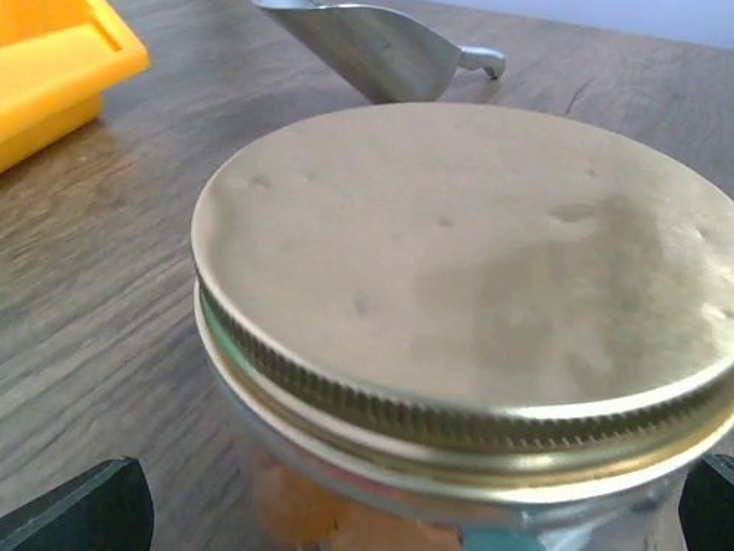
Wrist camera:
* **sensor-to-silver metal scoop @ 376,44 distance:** 10.2 in
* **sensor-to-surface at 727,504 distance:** 3.0 in
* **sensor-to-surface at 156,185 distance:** 8.9 in
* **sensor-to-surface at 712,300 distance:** 2.4 in
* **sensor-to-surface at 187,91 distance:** 12.4 in
